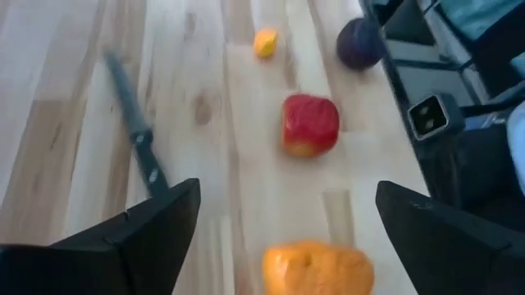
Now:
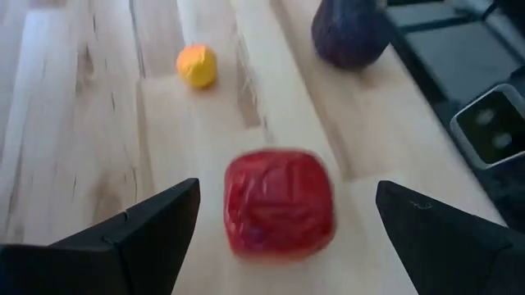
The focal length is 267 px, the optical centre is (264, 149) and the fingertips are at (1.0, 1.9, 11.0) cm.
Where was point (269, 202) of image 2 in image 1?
[309, 116]
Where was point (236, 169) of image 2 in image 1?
[290, 101]
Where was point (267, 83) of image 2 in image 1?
[303, 65]
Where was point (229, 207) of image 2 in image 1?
[287, 117]
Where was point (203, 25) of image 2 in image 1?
[266, 18]
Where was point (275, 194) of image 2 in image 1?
[312, 114]
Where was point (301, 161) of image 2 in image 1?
[326, 102]
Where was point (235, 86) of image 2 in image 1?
[283, 62]
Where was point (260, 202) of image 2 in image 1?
[304, 117]
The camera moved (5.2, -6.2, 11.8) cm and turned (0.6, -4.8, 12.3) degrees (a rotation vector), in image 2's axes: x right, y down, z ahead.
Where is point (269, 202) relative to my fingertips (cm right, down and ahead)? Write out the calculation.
In image 1: (309, 116)
Lens distortion: small
Without the rotation = (309, 116) rotated by (-0.6, 4.8, -12.3) degrees = (324, 107)
Shift in y = 107 − 202 = -95 px
Pixels from centre = 107 − 149 = -42 px
Depth = (focal length × move down − pixels from centre × move ahead) / shift = (267 × (-6.2) − (-42) × 11.8) / (-95) = (-1655.4 − (-495.6)) / (-95) = -1159.8 / (-95) = 12.2 cm
Right of the camera = (x − centre x) × depth / focal length = (269 − 264) × 12.2 / 267 = 0.2 cm
Down from the camera = (y − centre y) × depth / focal length = (202 − 149) × 12.2 / 267 = 2.4 cm
Offset = (right, down, depth) − fingertips = (0.2, 2.4, 12.2) − (1.0, 1.9, 11.0) = (-0.8, 0.5, 1.2) cm
Between the fingers? maybe
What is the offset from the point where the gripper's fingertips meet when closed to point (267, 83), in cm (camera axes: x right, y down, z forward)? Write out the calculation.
In image 1: (303, 65)
Lens distortion: small
Without the rotation = (303, 65) rotated by (-0.6, 4.8, -12.3) degrees = (307, 58)
Shift in x = 307 − 267 = 40 px
Pixels from centre = 307 − 264 = 43 px
Depth = (focal length × move right − pixels from centre × move ahead) / shift = (267 × 5.2 − 43 × 11.8) / 40 = (1388.4 − 507.4) / 40 = 881 / 40 = 22.0 cm
Right of the camera = (x − centre x) × depth / focal length = (267 − 264) × 22.0 / 267 = 0.2 cm
Down from the camera = (y − centre y) × depth / focal length = (83 − 149) × 22.0 / 267 = -5.4 cm
Offset = (right, down, depth) − fingertips = (0.2, -5.4, 22.0) − (1.0, 1.9, 11.0) = (-0.8, -7.3, 11.0) cm
Between the fingers? no
